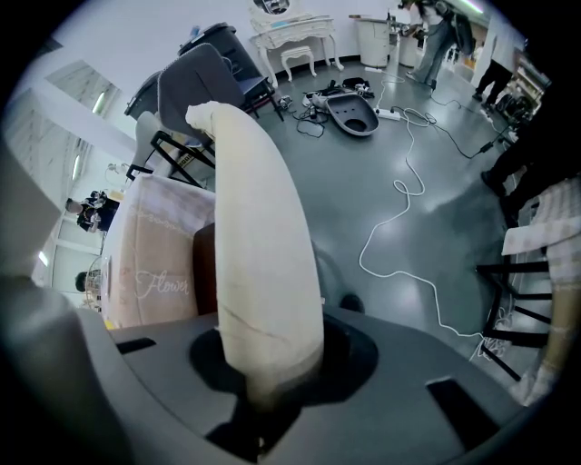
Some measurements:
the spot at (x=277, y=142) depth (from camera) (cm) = 98
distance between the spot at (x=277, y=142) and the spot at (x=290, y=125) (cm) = 21
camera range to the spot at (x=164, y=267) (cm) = 27
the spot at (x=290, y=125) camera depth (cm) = 99
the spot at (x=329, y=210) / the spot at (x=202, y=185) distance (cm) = 116
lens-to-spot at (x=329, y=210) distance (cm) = 73
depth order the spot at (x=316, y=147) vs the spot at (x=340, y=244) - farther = spot at (x=316, y=147)
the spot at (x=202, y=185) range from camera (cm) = 113
